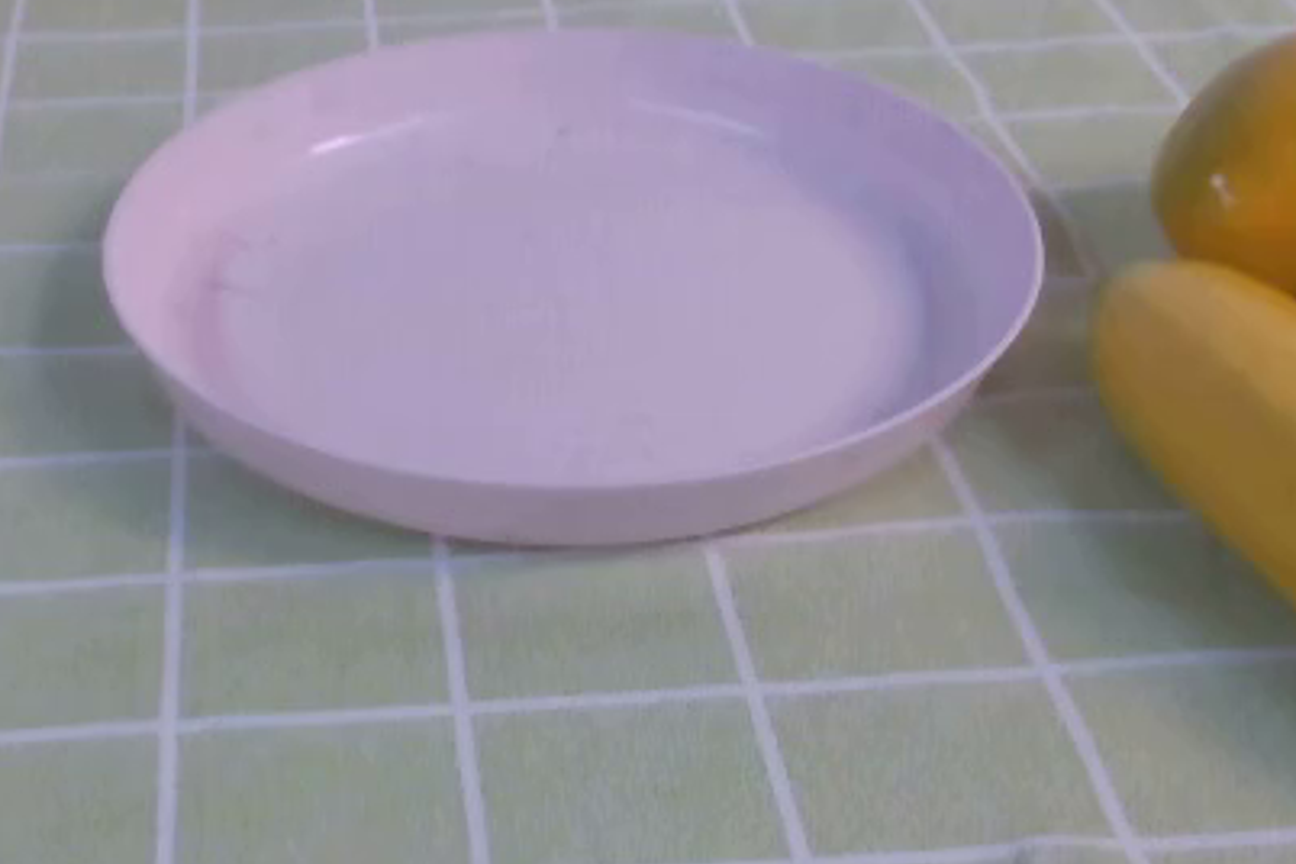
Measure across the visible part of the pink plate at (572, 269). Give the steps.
True span ≈ 18.2 cm
Edge pixels: (104, 286), (1039, 286)
Span in pixels = 1039 − 104 = 935 px
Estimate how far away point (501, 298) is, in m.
0.413
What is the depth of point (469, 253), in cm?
42.7
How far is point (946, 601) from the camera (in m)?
0.335
